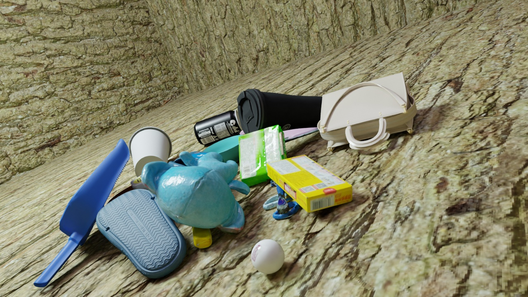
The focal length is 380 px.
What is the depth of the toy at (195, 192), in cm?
63.3
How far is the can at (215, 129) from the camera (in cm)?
122.0
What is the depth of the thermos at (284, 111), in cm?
86.7
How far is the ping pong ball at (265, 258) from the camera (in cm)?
45.4
